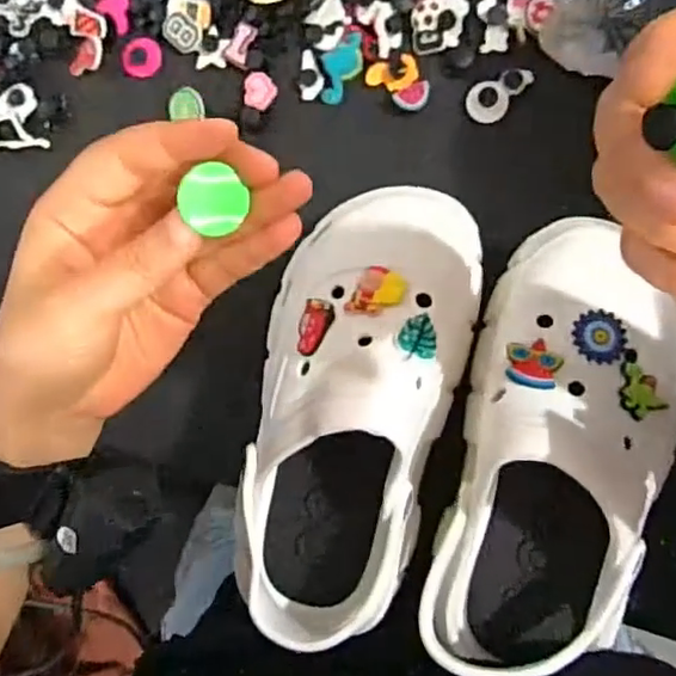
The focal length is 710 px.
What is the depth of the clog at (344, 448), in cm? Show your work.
Edge pixels: (414, 185), (280, 646)
Real size: about 25.0 cm
Apparent size = sqrt((414 - 280)^2 + (646 - 185)^2) = 480 px
Depth = focal length * real size / apparent size = 710 * 25.0 / 480 = 37.0 cm
